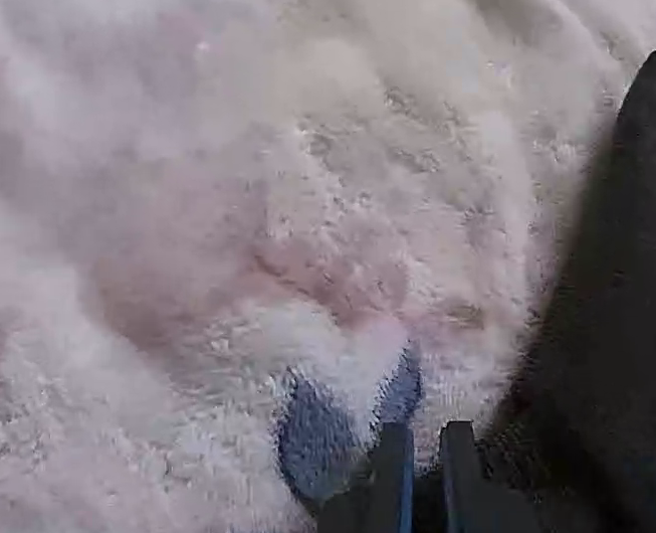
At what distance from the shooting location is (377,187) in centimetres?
12.8

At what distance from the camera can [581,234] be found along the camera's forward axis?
15.0cm

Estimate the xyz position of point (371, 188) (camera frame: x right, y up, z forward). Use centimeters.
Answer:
(0.9, 1.6, 12.8)

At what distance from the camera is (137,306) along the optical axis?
0.341ft

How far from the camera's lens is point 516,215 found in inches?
5.63

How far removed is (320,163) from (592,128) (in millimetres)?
85

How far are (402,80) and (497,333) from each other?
0.201 feet

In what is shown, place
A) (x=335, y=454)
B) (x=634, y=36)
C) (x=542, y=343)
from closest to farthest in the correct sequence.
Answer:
(x=335, y=454), (x=542, y=343), (x=634, y=36)

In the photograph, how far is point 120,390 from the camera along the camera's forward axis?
3.88 inches

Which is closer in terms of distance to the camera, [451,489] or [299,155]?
[451,489]

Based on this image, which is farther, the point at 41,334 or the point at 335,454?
the point at 335,454

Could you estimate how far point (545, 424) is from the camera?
132 mm

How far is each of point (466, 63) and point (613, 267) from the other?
0.208 feet

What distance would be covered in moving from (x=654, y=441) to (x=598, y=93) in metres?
0.100

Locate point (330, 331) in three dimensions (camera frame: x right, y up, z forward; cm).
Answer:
(0.0, -1.2, 11.9)

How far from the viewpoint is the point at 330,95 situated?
0.416ft

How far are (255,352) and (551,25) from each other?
12.1cm

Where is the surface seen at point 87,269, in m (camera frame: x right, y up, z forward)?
(-0.042, 0.000, 0.101)

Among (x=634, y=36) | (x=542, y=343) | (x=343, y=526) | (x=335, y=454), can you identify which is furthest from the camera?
(x=634, y=36)

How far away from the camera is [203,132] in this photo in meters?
0.114

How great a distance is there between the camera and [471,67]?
0.144 m

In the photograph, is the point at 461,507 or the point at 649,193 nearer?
the point at 461,507

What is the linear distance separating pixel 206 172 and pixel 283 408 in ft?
0.151
